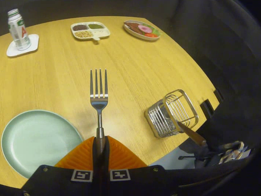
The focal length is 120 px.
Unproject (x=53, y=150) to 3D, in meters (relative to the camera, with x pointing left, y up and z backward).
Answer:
(0.155, -0.136, -0.191)

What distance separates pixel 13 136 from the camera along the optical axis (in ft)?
0.503

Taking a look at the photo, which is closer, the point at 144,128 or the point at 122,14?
the point at 144,128

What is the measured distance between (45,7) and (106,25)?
35.6cm

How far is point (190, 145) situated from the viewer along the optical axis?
1.400 meters

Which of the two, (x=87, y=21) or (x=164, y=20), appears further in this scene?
(x=164, y=20)

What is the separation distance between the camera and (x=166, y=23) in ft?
2.340

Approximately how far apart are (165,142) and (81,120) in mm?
235

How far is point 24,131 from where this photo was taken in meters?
0.174

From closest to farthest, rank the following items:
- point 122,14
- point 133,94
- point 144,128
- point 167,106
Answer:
point 167,106
point 144,128
point 133,94
point 122,14

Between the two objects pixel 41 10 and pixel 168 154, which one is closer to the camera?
pixel 41 10

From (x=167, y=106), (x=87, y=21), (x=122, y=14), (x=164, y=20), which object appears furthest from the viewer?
(x=164, y=20)

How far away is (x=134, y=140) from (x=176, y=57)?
0.488 meters

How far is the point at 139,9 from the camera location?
61.4cm

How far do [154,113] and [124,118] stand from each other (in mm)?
76

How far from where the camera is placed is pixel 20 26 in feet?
0.588

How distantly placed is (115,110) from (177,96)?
0.231m

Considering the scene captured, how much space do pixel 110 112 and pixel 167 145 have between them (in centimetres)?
19.9

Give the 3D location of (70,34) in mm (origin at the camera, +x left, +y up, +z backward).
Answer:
(240, 306, -382)

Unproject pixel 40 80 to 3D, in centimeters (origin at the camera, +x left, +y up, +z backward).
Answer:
(24.3, 5.2, -25.2)

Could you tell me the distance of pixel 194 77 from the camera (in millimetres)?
509

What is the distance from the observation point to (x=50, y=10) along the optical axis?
322 mm

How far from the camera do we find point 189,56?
619mm
